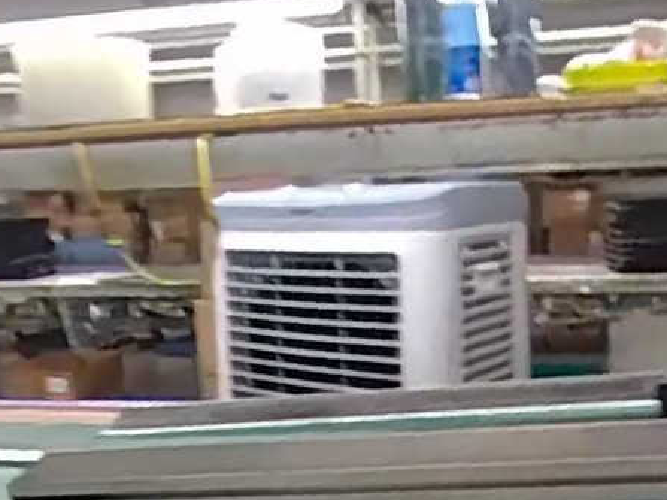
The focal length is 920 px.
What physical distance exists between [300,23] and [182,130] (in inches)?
52.82

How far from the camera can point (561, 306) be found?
111.08 inches

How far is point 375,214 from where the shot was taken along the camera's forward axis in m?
1.57

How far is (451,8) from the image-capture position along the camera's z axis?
28.19 inches

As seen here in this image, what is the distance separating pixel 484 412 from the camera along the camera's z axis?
40.49 inches

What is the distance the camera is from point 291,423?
1109mm

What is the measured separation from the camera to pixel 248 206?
176.1cm

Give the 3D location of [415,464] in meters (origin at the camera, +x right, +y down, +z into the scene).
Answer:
(0.075, 0.197, 0.847)

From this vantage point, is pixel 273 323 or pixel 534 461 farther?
pixel 273 323

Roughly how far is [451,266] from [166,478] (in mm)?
785

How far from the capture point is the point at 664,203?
2580 millimetres

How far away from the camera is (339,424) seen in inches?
42.46

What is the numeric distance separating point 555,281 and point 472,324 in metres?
1.29

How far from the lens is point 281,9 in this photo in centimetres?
199.8

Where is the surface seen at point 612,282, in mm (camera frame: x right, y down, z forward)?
(797, 94, 2669)

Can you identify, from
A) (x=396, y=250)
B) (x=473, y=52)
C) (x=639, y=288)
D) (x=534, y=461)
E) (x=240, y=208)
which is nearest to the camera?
(x=473, y=52)

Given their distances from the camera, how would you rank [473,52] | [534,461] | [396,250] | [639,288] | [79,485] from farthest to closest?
1. [639,288]
2. [396,250]
3. [79,485]
4. [534,461]
5. [473,52]

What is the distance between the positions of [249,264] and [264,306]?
8.9 cm

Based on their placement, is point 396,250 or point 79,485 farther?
point 396,250

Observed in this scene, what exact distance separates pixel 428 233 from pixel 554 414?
60.7 cm

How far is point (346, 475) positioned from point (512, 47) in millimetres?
415

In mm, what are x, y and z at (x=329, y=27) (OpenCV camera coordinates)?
(-11, -536, 2223)

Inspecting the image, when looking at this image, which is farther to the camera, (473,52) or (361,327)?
(361,327)
